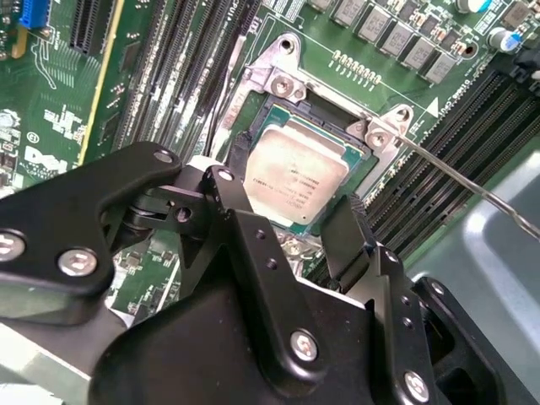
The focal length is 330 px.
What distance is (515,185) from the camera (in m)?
0.15

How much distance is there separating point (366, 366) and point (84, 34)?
0.455 ft

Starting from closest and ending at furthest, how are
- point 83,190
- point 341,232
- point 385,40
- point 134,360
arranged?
point 134,360, point 83,190, point 385,40, point 341,232

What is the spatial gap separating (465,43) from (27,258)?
15.1cm

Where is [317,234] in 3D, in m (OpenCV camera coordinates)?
(0.026, 0.018, 0.176)

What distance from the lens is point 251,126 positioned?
0.469ft

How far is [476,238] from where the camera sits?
0.530 ft

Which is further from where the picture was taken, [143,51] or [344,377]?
[143,51]

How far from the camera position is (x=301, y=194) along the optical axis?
15.6cm

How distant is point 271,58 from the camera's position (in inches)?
5.04

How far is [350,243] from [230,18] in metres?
0.10

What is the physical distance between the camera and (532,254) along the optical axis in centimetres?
13.6

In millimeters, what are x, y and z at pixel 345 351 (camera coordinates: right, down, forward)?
(18, 35, 76)

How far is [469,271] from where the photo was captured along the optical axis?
0.16m

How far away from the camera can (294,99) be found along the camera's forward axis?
137 mm

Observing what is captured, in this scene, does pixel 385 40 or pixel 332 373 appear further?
pixel 385 40

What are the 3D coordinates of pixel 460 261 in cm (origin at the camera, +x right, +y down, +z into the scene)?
(9.4, 3.0, 16.2)

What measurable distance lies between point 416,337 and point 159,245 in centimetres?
14.2

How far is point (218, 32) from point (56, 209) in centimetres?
8.9

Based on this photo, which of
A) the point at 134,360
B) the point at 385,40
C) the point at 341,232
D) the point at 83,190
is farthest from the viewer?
the point at 341,232

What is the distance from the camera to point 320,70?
0.13 meters
